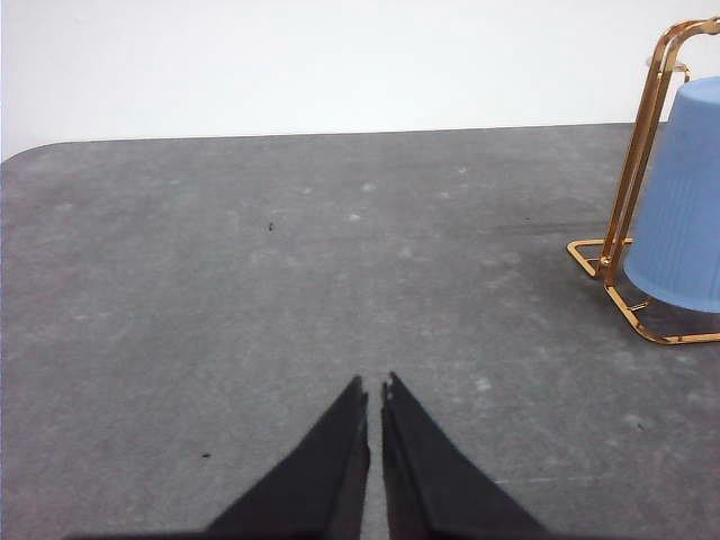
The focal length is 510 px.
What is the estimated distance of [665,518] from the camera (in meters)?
0.22

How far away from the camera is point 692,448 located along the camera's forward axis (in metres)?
0.25

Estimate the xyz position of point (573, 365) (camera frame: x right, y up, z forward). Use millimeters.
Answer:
(118, -57, 305)

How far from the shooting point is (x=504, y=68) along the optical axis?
2.194 ft

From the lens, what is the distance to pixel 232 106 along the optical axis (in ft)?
2.22

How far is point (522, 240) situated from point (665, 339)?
0.14m

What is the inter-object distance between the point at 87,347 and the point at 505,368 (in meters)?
0.26

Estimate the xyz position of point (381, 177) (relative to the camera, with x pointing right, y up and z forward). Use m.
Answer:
(0.008, 0.102, 0.568)

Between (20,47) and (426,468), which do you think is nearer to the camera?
(426,468)

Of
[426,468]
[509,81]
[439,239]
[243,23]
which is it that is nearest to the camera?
[426,468]

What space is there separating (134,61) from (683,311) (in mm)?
656

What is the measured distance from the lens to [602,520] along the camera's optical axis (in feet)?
0.73

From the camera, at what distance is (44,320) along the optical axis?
34.9 cm

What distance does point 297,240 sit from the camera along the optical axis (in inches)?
17.40

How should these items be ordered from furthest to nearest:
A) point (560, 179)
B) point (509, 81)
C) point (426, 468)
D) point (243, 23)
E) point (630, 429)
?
point (509, 81) → point (243, 23) → point (560, 179) → point (630, 429) → point (426, 468)

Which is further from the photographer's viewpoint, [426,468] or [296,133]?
[296,133]

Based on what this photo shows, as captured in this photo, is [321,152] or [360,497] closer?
[360,497]

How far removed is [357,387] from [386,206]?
1.293 feet

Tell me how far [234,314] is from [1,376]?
0.14 m

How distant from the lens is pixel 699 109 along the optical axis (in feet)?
0.82

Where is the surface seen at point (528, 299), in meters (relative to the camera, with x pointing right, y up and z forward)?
(0.109, -0.022, 0.363)

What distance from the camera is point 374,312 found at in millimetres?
352

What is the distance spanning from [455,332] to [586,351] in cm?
8.0
